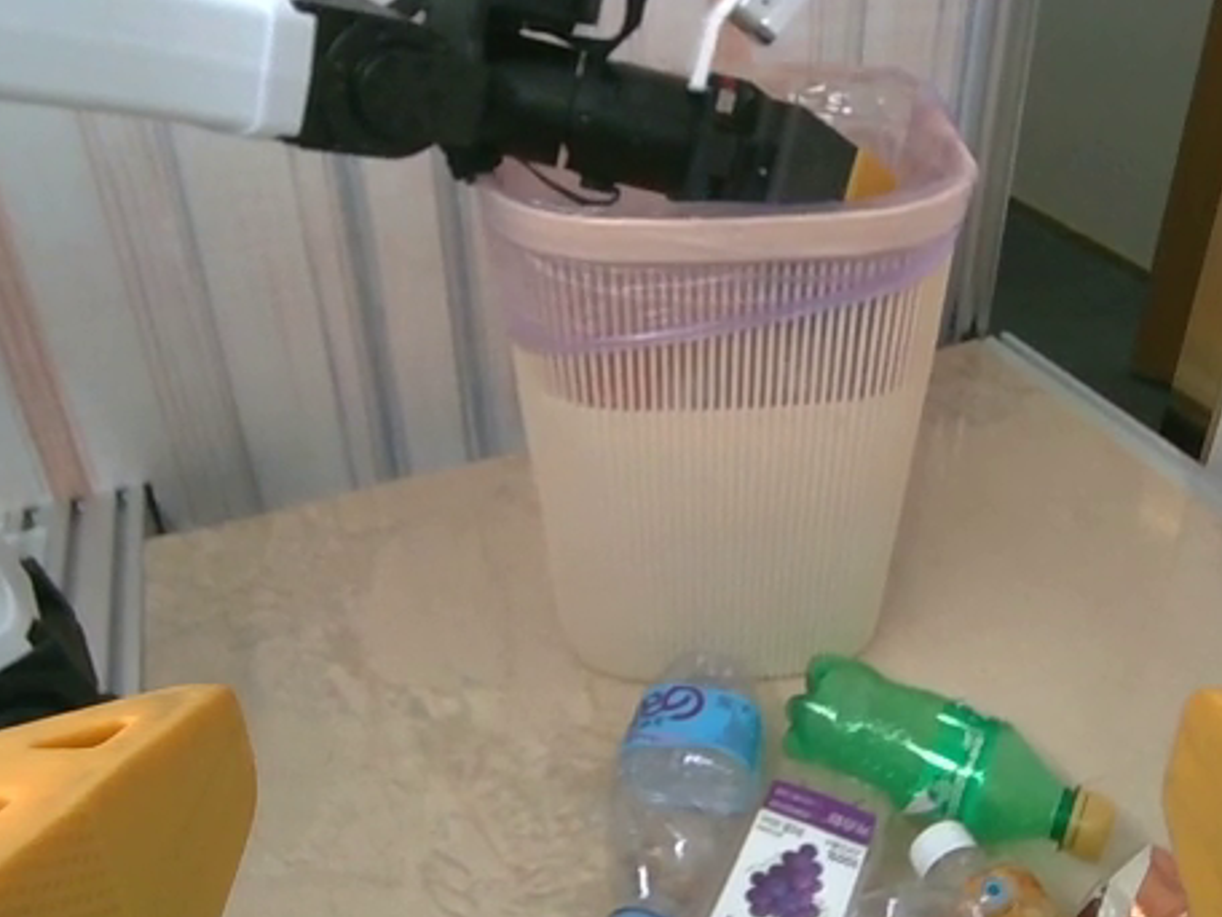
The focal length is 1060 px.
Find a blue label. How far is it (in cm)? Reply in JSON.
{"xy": [682, 711], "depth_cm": 53.5}
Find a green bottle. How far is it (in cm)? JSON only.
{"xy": [949, 762], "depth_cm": 50.7}
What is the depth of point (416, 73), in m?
0.422
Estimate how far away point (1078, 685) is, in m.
0.618
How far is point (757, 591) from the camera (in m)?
0.561
